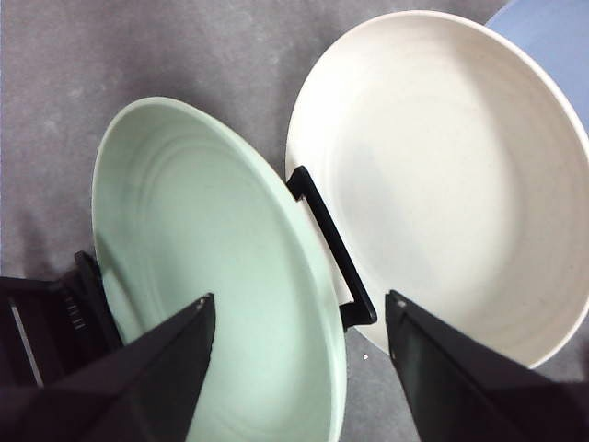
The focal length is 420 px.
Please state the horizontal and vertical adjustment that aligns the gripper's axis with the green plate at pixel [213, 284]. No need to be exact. Left 0.05 m, then down 0.04 m
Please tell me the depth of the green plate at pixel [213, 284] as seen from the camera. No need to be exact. 0.23 m
